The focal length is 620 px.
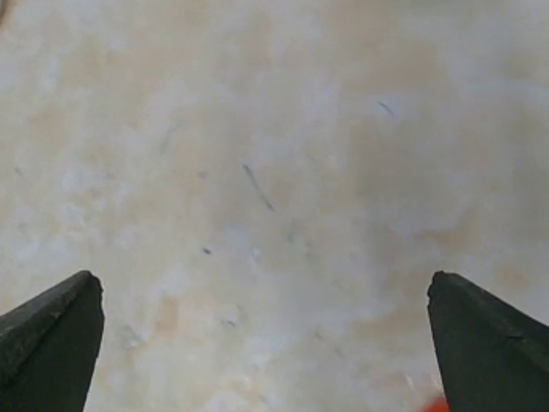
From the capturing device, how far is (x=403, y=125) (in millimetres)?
244

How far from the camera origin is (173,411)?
289 millimetres

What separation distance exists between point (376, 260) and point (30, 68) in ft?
0.731

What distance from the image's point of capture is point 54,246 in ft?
1.076

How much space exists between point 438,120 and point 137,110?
148mm

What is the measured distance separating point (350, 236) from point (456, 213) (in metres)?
0.044

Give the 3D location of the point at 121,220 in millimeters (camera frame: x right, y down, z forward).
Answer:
(-76, 7, 308)

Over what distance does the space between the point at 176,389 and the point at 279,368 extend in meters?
0.056

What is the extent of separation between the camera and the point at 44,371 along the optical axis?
4.43 inches

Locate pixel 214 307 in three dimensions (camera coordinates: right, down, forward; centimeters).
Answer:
(-2.7, 4.6, 28.1)

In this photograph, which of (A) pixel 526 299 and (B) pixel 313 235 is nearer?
(A) pixel 526 299

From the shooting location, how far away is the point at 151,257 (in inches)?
11.73

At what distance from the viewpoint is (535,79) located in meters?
0.222

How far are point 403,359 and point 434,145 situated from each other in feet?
0.276

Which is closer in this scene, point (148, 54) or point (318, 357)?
point (318, 357)

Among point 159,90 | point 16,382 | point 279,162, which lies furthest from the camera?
point 159,90

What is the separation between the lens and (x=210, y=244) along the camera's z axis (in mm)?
283

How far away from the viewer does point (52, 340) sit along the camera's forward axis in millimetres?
117

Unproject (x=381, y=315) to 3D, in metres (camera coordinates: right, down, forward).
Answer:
(0.043, 0.043, 0.245)

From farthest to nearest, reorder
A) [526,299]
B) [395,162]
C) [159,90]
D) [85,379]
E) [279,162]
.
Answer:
[159,90], [279,162], [395,162], [526,299], [85,379]

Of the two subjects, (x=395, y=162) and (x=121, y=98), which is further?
(x=121, y=98)

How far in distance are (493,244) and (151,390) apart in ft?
0.565

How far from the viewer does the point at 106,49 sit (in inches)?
12.48
